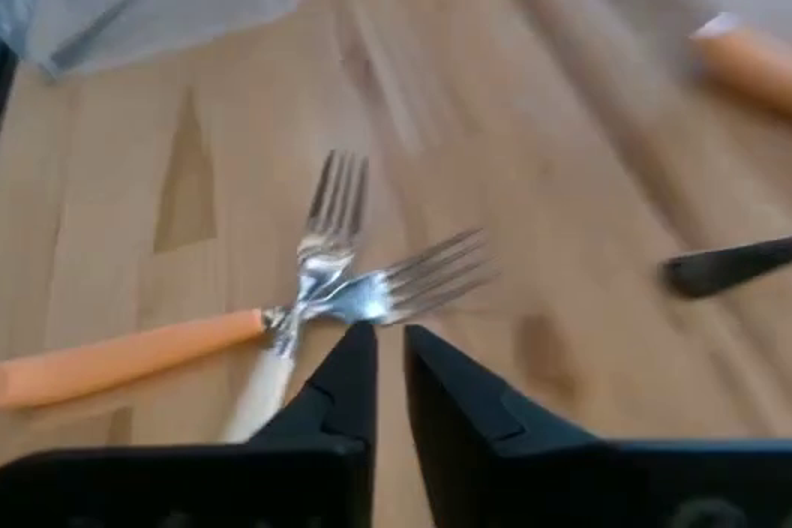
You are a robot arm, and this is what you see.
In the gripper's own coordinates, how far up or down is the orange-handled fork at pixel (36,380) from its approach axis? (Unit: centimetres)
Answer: It's 6 cm down.
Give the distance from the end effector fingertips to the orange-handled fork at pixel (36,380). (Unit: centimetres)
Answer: Estimated at 16 cm.
